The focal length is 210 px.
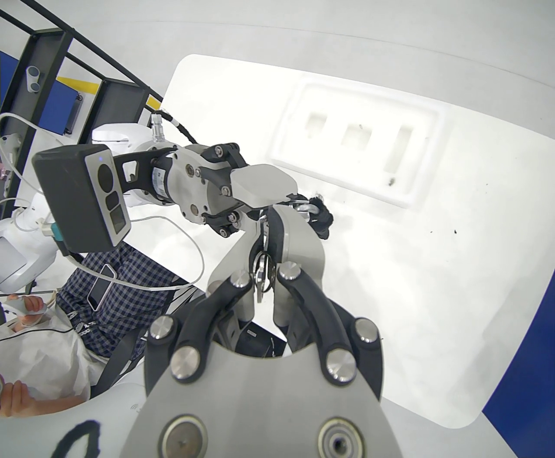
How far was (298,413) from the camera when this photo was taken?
48 millimetres

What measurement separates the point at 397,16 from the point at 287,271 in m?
1.622

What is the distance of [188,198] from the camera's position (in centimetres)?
19.9

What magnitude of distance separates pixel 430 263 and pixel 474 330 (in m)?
0.153

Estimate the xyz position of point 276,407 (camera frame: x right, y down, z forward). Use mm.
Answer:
(2, 46, 49)

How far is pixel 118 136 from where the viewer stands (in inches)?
9.69

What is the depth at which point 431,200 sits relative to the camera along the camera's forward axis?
397 millimetres

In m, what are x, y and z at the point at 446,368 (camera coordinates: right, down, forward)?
(0.353, 0.289, 0.370)

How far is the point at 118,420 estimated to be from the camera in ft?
0.874

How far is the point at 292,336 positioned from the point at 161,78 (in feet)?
6.150

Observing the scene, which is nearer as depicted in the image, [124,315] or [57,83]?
[124,315]

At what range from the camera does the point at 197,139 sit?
1.862ft

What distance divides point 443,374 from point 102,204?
1.985 feet

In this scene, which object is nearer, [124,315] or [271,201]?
[271,201]

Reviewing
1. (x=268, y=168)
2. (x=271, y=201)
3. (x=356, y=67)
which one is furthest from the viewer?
(x=356, y=67)

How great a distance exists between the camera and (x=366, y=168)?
41.3 centimetres

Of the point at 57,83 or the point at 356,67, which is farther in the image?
the point at 57,83

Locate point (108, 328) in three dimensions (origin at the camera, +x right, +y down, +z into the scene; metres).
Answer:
(-0.522, 0.346, 0.642)

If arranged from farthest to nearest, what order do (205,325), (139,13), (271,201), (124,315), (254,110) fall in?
(139,13), (124,315), (254,110), (271,201), (205,325)

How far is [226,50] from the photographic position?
127.9 centimetres

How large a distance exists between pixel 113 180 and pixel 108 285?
73.1 centimetres

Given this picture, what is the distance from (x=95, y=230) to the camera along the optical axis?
0.133 meters

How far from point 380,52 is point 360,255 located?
1205mm
